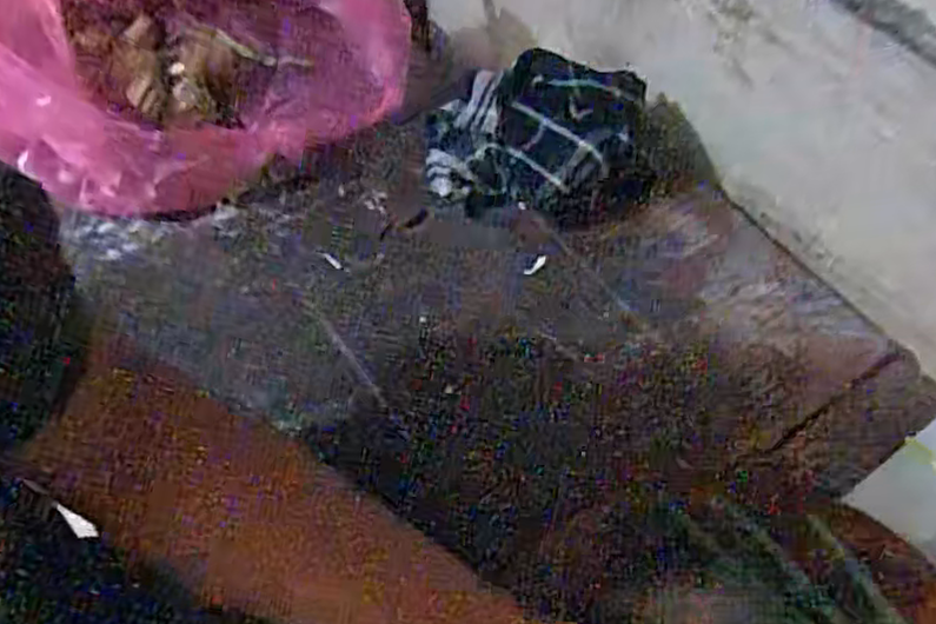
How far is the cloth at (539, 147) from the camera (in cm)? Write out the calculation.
Endpoints: (426, 135), (646, 135)
Actual size ~ 15.6 cm
Size in the image = 646 - 426 = 220 px
Focal length ~ 790 px
Depth = focal length * actual size / size in the image = 790 * 15.6 / 220 = 56.0 cm
